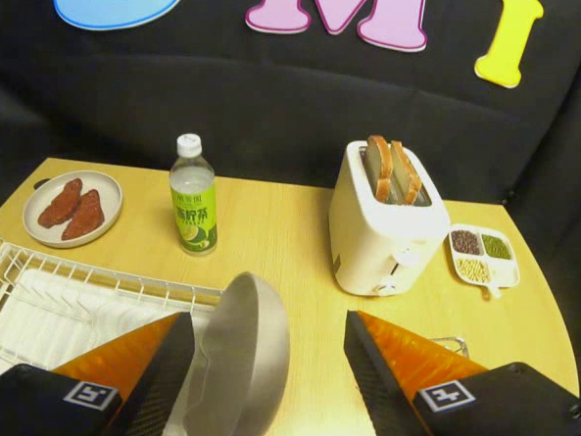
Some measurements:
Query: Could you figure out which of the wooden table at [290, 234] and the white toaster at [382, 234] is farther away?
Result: The wooden table
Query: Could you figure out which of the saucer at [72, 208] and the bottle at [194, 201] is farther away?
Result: The saucer
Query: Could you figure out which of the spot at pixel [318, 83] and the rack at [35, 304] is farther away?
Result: The spot at pixel [318, 83]
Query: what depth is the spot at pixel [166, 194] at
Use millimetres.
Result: Approximately 548 millimetres
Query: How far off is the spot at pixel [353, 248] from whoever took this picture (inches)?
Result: Approximately 15.5 inches
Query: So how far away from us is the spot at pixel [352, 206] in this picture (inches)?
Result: Approximately 16.1 inches
